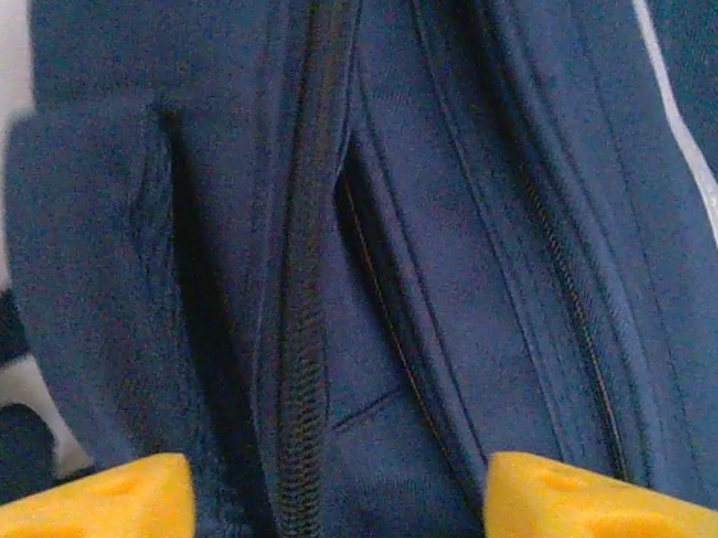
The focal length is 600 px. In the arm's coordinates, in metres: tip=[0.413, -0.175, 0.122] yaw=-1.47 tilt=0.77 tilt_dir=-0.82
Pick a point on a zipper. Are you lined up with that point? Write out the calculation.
Zipper: at (301, 430)
Spot straight below the gripper: (286, 458)
Offset right in the image ≈ 0.003 m
Offset up in the image ≈ 0.005 m
Image right, in the arm's axes = (cos(yaw), sin(yaw)) = (cos(-1.47), sin(-1.47)) = (0.101, -0.995)
Image up, in the arm's axes = (-sin(yaw), cos(yaw)) = (0.995, 0.101)
Move = offset right × image right + offset up × image up = 0.003 × (0.101, -0.995) + 0.005 × (0.995, 0.101) = (0.005, -0.002) m
Target = tip + move = (0.413, -0.175) + (0.005, -0.002) = (0.418, -0.177) m
Length of the move = √(0.005² + (-0.002)²) = 0.005 m
Lined up (within 0.02 m)? 0.005 < 0.02, so yes
